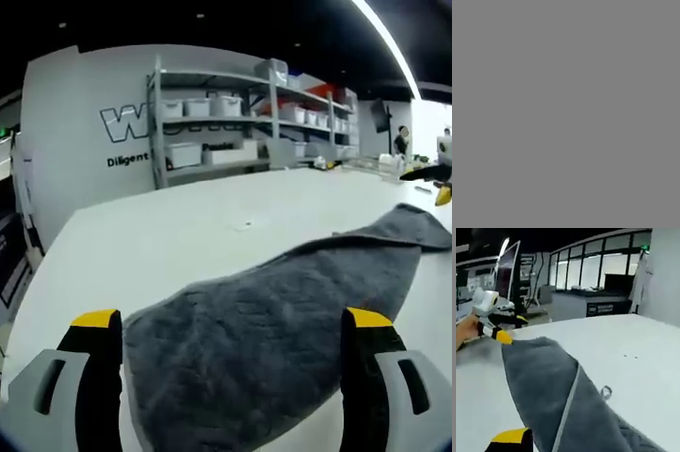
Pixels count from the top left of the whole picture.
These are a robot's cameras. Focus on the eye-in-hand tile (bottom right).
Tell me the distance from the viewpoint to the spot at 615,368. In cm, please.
40
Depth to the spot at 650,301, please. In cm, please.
250
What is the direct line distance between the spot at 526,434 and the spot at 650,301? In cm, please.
290
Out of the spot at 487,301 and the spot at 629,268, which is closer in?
spot at 487,301
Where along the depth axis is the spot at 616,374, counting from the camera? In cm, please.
37
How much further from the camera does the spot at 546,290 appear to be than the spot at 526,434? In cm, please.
573
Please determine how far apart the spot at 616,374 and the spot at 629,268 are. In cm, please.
390
